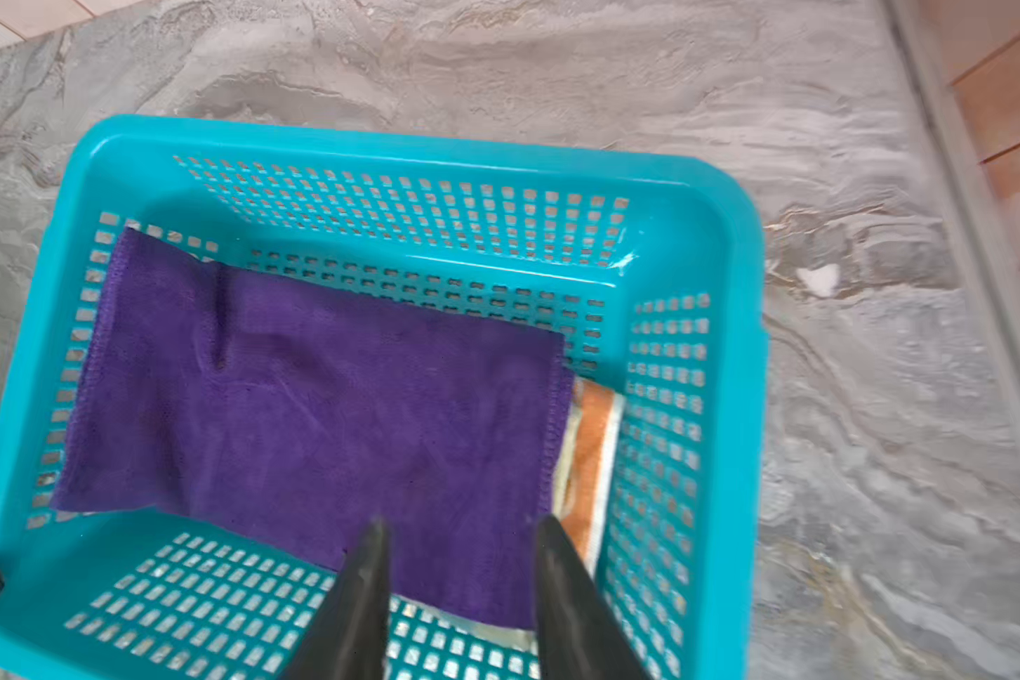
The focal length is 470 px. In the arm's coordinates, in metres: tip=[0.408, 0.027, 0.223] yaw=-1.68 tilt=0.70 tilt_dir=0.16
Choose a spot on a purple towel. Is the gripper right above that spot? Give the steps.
Purple towel: at (315, 417)
Where the gripper would land: (520, 444)
Error right in the picture ≈ -0.111 m
Error up in the picture ≈ 0.011 m
Picture right, in the arm's axes = (cos(yaw), sin(yaw)) = (cos(-1.68), sin(-1.68)) = (-0.109, -0.994)
Picture up, in the arm's axes = (-sin(yaw), cos(yaw)) = (0.994, -0.109)
Move = error right × picture right + error up × picture up = -0.111 × (-0.109, -0.994) + 0.011 × (0.994, -0.109) = (0.023, 0.109) m
Target = tip + move = (0.408, 0.027) + (0.023, 0.109) = (0.431, 0.136) m
Length of the move = √(0.023² + 0.109²) = 0.111 m
Lined up (within 0.02 m)? 0.111 ≥ 0.02, so no
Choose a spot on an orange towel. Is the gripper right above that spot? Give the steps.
Orange towel: at (592, 445)
Where the gripper would land: (520, 444)
Error right in the picture ≈ 0.035 m
Error up in the picture ≈ -0.002 m
Picture right, in the arm's axes = (cos(yaw), sin(yaw)) = (cos(-1.68), sin(-1.68)) = (-0.109, -0.994)
Picture up, in the arm's axes = (-sin(yaw), cos(yaw)) = (0.994, -0.109)
Move = error right × picture right + error up × picture up = 0.035 × (-0.109, -0.994) + (-0.002) × (0.994, -0.109) = (-0.006, -0.035) m
Target = tip + move = (0.408, 0.027) + (-0.006, -0.035) = (0.402, -0.008) m
Length of the move = √((-0.006)² + (-0.035)²) = 0.036 m
Lined up (within 0.02 m)? 0.036 ≥ 0.02, so no
